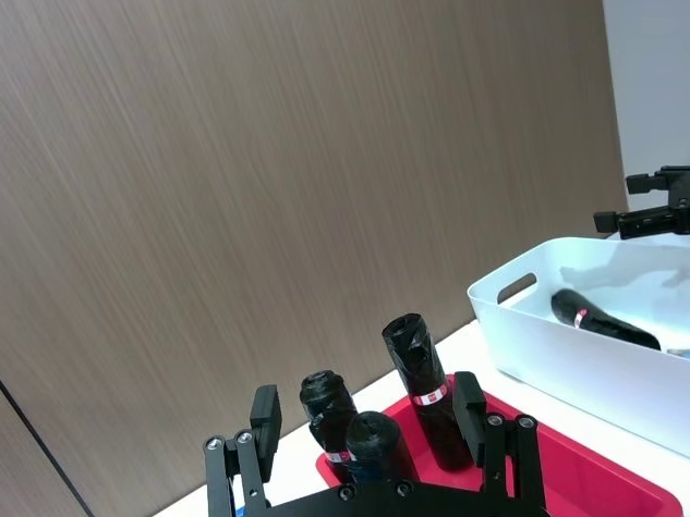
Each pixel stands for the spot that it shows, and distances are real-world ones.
1. How far would I have to move to get from the spot at (74, 427) to the spot at (76, 443) in a straight line?
approx 2 centimetres
2. Need to know the nearer one: the spot at (445, 171) or the spot at (74, 427).
The spot at (74, 427) is closer to the camera.
3. Not the pixel distance, the real one: how far is the spot at (464, 91) from the spot at (402, 95)?
Around 11 centimetres, point to point.
4. Need depth of the spot at (464, 91) from the camera.
Somewhere near 63 centimetres.
